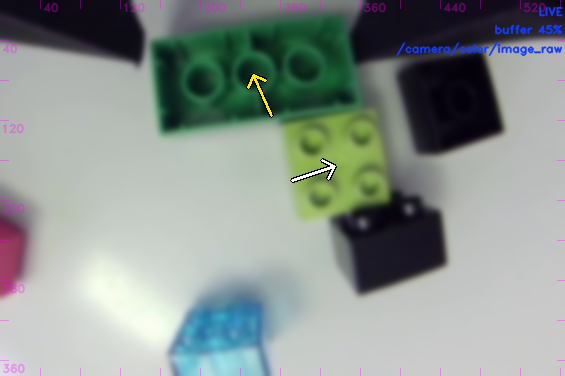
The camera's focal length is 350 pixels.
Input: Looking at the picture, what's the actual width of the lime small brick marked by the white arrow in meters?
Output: 0.032 metres
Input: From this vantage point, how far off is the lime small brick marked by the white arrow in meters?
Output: 0.105 metres
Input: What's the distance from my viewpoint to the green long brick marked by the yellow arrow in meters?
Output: 0.108 metres
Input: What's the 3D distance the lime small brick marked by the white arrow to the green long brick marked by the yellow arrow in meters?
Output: 0.038 metres
